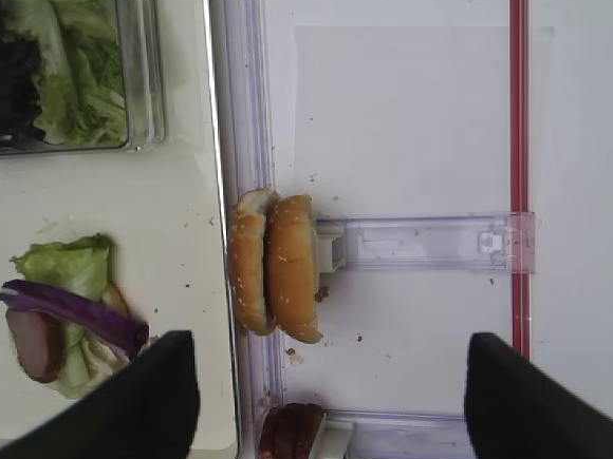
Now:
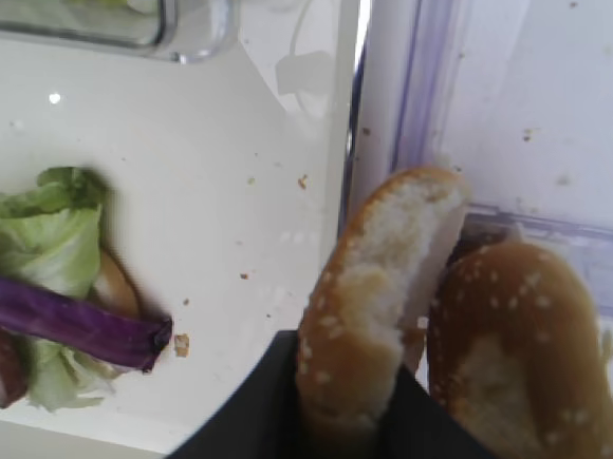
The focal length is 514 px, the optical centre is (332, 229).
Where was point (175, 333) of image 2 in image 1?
[150, 336]
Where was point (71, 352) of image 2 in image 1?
[87, 343]
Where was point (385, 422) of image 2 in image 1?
on the gripper
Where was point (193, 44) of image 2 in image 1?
[143, 141]
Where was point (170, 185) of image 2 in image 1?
[145, 236]
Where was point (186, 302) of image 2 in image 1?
[156, 310]
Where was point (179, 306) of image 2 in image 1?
[152, 315]
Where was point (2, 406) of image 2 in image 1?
[43, 377]
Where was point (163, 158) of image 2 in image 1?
[141, 221]
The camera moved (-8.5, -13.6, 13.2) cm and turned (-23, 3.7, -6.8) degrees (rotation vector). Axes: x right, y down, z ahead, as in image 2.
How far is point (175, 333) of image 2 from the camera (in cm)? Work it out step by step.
In image 1: (150, 336)
Lens distortion: small
With the camera's turn undone = (150, 336) rotated by (23, -3.7, 6.8) degrees = (111, 102)
Disparity in y = 102 - 333 = -231 px
Pixels from centre = 102 - 229 = -127 px
Depth = (focal length × move down - pixels from centre × move ahead) / disparity = (514 × (-13.6) - (-127) × 13.2) / (-231) = (-6990.4 - (-1676.4)) / (-231) = -5314 / (-231) = 23.0 cm
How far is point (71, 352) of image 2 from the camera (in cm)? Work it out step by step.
In image 1: (87, 343)
Lens distortion: small
With the camera's turn undone = (87, 343) rotated by (23, -3.7, 6.8) degrees = (44, 101)
Disparity in y = 101 - 352 = -251 px
Pixels from centre = 101 - 229 = -128 px
Depth = (focal length × move down - pixels from centre × move ahead) / disparity = (514 × (-13.6) - (-128) × 13.2) / (-251) = (-6990.4 - (-1689.6)) / (-251) = -5300.8 / (-251) = 21.1 cm
